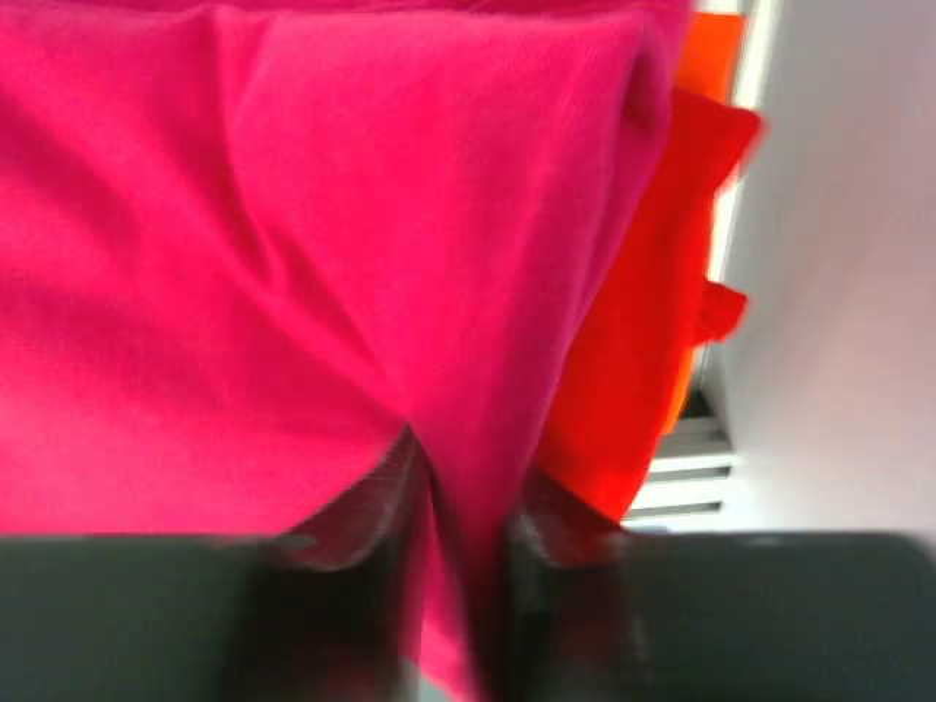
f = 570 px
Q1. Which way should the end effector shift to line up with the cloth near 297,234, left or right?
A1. Left.

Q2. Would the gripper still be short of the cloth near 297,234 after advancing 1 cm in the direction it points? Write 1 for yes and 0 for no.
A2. 1

